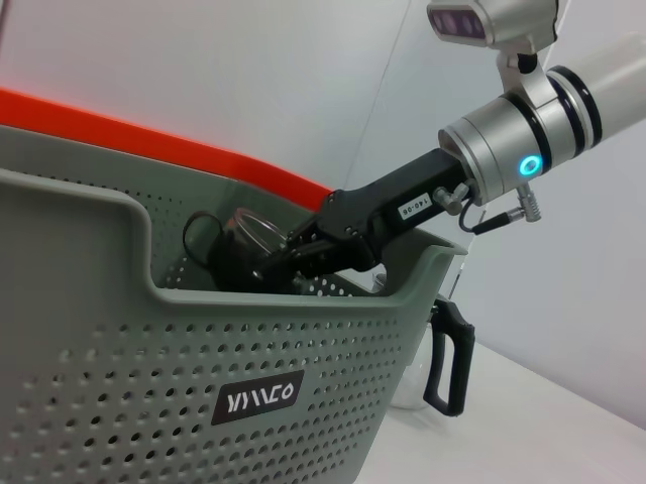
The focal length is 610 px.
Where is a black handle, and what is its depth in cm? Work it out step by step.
Pixel: (447, 322)
Opposite edges: (444, 414), (455, 305)
Apparent size = sqrt((455 - 444)**2 + (414 - 305)**2) = 110 px
Physical size ~ 10.7 cm
Depth = focal length * physical size / apparent size = 610 * 10.7 / 110 = 59.3 cm
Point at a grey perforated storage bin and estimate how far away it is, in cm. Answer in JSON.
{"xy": [119, 357], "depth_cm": 24.6}
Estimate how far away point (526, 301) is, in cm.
96.3
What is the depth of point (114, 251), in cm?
22.4
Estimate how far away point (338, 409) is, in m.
0.378
